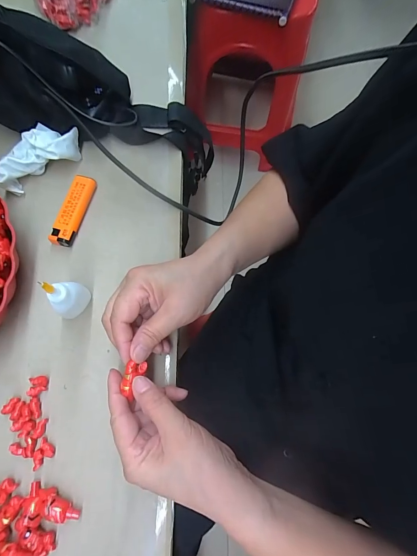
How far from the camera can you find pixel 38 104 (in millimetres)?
302

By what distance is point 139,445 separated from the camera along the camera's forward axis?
21.3cm

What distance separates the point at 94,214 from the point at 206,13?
28.57 inches

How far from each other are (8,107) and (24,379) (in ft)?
0.919

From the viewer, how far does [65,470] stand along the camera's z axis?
0.246 meters

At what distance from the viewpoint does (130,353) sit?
0.783 feet

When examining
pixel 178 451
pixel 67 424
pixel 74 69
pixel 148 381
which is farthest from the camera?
pixel 74 69

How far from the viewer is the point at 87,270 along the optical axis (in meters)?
0.301

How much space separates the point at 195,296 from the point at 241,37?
0.841 m

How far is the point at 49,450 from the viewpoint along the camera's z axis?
24.6 cm

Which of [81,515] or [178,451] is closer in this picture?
[178,451]

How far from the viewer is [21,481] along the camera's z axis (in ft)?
0.787

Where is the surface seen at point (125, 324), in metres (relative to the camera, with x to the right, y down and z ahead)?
(-0.070, 0.039, 0.236)

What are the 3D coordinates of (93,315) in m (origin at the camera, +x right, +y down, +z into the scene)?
(-0.117, 0.038, 0.285)

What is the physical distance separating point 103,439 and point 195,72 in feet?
2.967

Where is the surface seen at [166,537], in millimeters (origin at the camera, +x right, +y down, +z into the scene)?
(-38, 221, 243)

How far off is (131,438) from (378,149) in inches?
10.47

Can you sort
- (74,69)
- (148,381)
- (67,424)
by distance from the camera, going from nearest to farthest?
(148,381)
(67,424)
(74,69)

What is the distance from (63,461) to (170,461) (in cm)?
11.8

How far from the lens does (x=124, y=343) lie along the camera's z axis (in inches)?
9.34

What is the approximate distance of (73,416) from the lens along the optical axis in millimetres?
261

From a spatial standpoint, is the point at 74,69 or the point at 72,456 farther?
the point at 74,69

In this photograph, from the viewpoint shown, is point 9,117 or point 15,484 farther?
point 9,117
